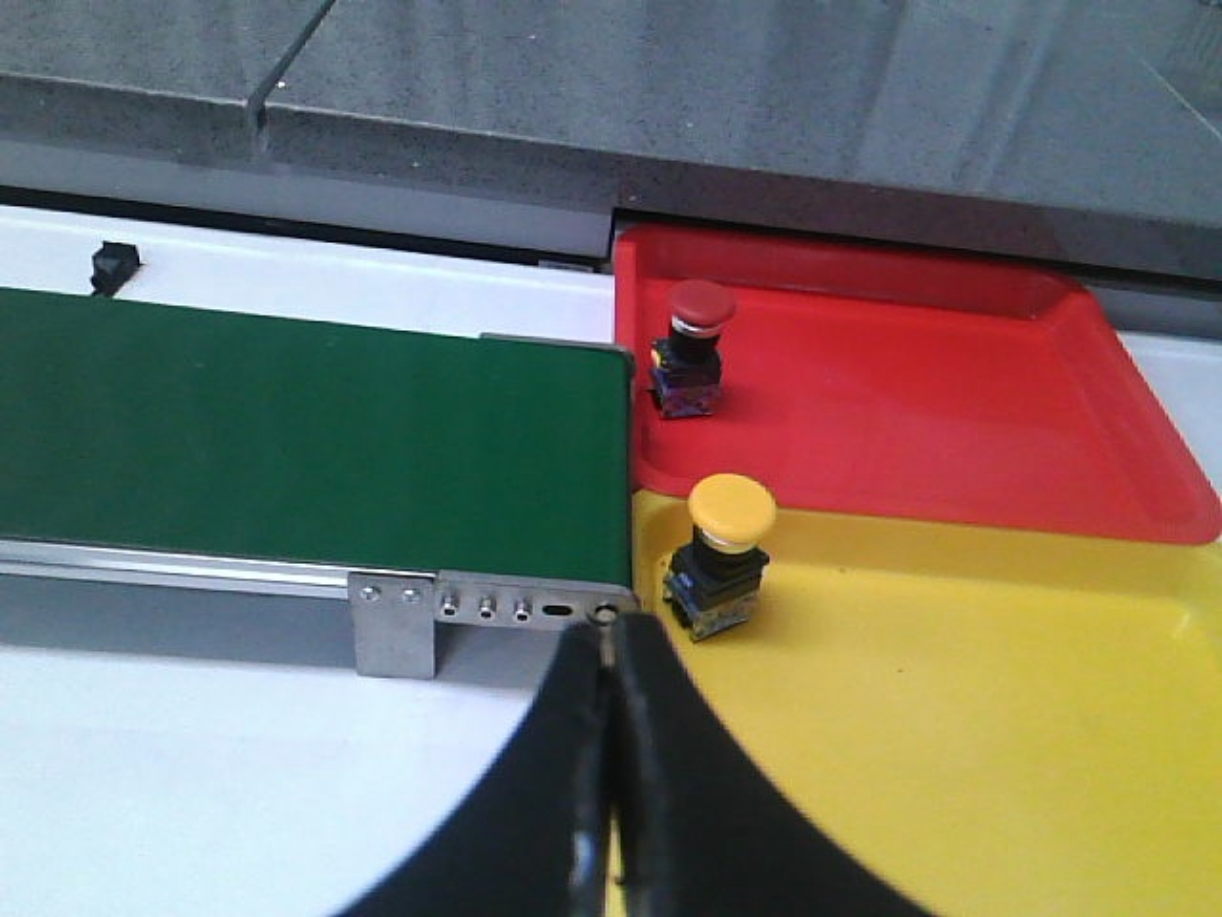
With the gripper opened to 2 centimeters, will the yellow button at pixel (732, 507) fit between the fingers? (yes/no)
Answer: no
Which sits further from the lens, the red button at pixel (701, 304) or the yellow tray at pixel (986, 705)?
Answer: the red button
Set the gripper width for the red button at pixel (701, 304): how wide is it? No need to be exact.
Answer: approximately 4 centimeters
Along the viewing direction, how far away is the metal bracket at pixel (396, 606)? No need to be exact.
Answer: approximately 37 centimeters
